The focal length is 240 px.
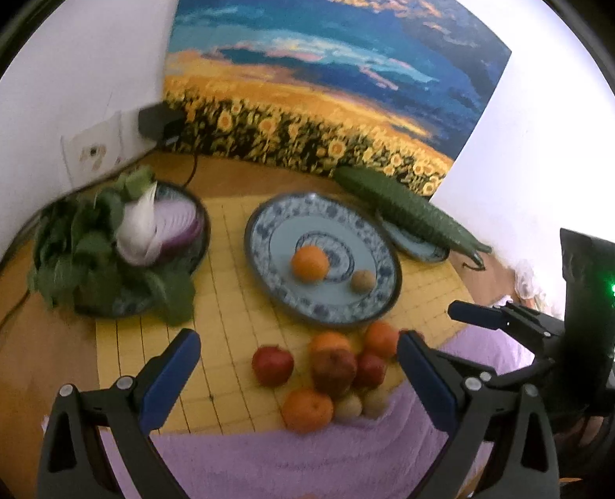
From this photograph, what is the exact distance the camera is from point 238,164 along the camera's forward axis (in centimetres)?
34.2

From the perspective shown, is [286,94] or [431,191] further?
[431,191]

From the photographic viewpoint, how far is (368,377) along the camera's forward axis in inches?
6.38

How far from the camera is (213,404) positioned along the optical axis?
0.451 feet

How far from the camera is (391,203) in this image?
30.5 cm

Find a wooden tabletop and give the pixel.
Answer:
[44, 356]

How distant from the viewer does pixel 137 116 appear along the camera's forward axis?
0.235 metres

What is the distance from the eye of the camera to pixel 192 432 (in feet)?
0.387

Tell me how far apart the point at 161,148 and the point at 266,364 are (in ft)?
1.171

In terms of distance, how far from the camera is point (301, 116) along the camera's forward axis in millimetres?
304

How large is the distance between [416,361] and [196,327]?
162 mm

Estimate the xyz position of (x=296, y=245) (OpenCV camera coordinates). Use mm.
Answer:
(-12, -5, 255)

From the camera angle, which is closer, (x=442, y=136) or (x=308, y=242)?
(x=308, y=242)

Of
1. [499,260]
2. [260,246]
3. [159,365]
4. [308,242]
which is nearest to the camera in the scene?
[159,365]

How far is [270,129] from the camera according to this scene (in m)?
0.317

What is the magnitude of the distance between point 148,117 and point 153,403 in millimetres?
328

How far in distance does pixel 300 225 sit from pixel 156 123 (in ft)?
0.767

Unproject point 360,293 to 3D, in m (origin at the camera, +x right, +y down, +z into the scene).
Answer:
(0.054, 0.044, 0.236)
